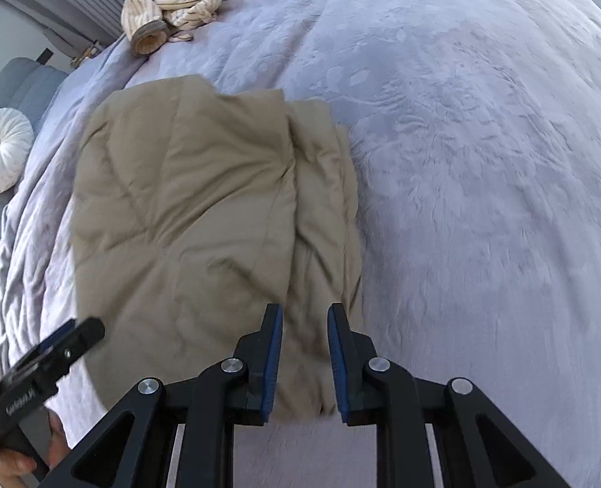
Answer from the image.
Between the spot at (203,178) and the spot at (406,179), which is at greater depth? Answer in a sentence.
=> Between the spot at (203,178) and the spot at (406,179), the greater distance from the camera belongs to the spot at (406,179).
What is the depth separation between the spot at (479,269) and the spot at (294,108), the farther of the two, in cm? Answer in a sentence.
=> Relative to the spot at (479,269), the spot at (294,108) is further back by 3.6 cm.
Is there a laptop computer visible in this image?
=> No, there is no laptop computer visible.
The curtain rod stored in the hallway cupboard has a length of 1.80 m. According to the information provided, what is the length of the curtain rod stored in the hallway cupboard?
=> 1.80 m
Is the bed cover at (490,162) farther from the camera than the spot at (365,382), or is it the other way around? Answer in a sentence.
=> Out of the bed cover at (490,162) and the spot at (365,382), the one further from the camera is the bed cover at (490,162).
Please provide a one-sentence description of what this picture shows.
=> A folded khaki garment lies on a pale lilac bedspread in front of a black two-fingered gripper, while a hand holding another black device is partly visible at the left.
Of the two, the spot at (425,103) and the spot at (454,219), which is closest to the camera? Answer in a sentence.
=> Comparing the spot at (425,103) and the spot at (454,219), the smaller distance from the camera belongs to the spot at (454,219).
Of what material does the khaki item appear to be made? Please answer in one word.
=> Fabric
